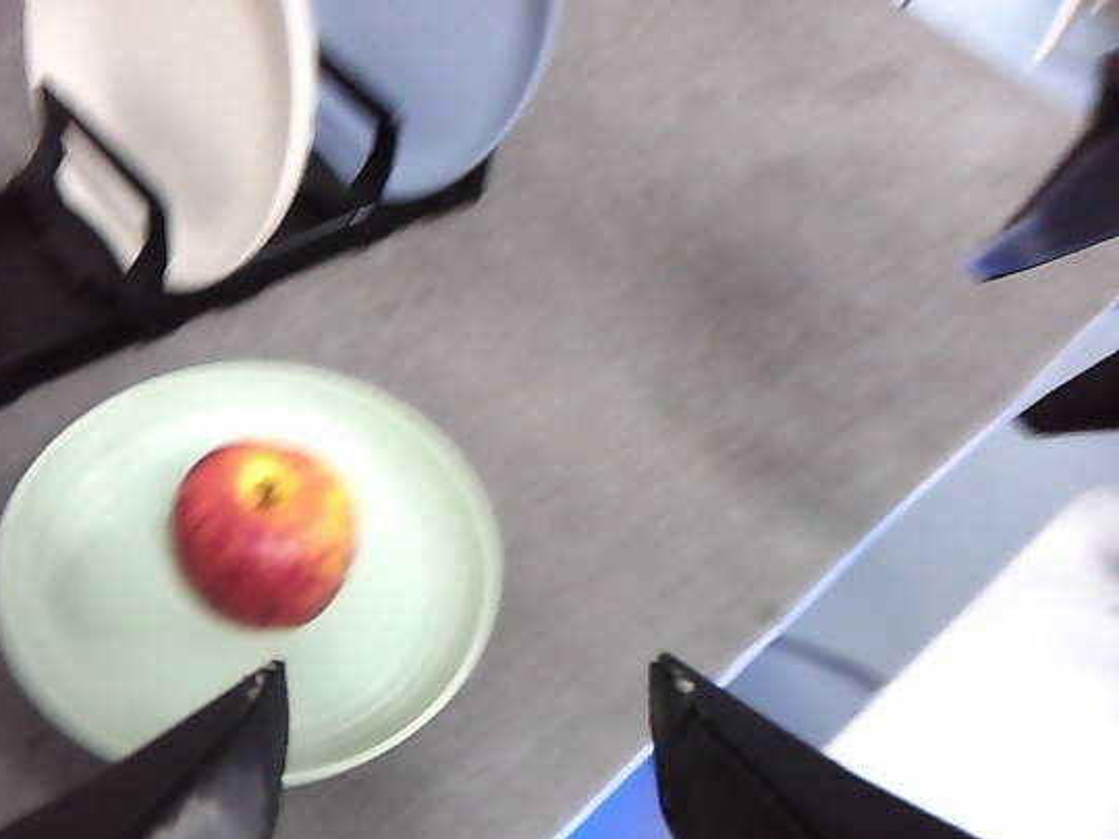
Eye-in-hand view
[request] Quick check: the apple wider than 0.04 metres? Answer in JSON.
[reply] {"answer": true}
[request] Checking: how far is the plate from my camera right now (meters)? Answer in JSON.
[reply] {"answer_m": 0.381}
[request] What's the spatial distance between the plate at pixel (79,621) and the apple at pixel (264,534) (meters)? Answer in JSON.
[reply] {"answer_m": 0.094}
